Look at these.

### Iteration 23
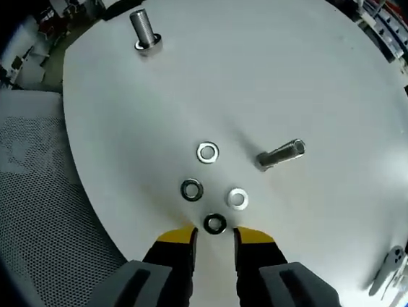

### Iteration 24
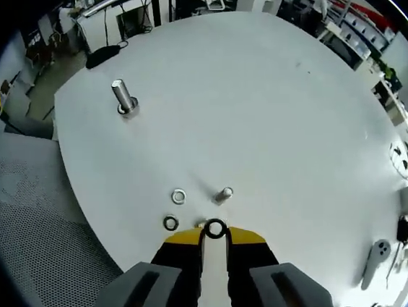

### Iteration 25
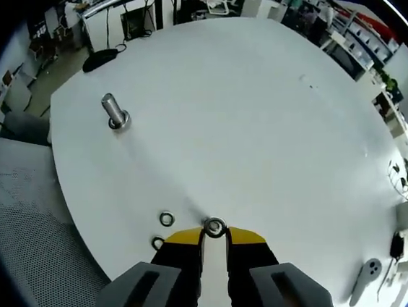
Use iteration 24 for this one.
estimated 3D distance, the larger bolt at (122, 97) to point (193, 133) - 116 millimeters
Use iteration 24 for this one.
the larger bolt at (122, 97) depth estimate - 184 millimeters
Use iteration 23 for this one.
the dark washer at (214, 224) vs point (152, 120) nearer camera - The dark washer at (214, 224)
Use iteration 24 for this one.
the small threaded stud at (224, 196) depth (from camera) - 129 millimeters
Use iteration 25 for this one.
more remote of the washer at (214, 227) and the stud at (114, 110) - The stud
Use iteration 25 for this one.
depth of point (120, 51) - 315 millimeters
